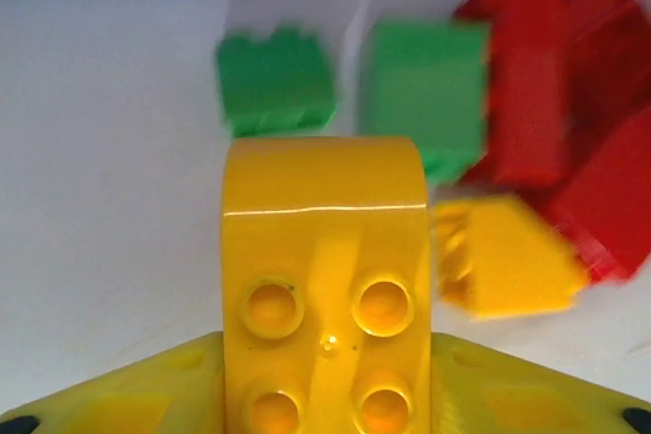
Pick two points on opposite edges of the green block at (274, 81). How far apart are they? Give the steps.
Actual span ≈ 3.2 cm
Opposite edges: (220, 89), (331, 73)
Apparent span = sqrt((331 - 220)^2 + (89 - 73)^2) = 112 px
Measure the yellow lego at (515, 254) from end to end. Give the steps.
Actual span ≈ 3.7 cm
Opposite edges: (439, 263), (571, 248)
Apparent span = sqrt((571 - 439)^2 + (263 - 248)^2) = 133 px
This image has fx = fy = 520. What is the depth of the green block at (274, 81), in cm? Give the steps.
Distance from the camera = focal length * actual span / apparent span = 520 * 3.2 / 112 = 14.9 cm
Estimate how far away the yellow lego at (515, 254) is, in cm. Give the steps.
Distance from the camera = focal length * actual span / apparent span = 520 * 3.7 / 133 = 14.5 cm
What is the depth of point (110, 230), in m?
0.160
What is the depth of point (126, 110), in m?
0.164
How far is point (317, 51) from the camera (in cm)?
14.9
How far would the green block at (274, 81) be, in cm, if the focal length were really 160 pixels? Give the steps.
Distance from the camera = focal length * actual span / apparent span = 160 * 3.2 / 112 = 4.6 cm
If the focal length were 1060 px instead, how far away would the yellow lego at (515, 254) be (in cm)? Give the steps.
Distance from the camera = focal length * actual span / apparent span = 1060 * 3.7 / 133 = 29.5 cm
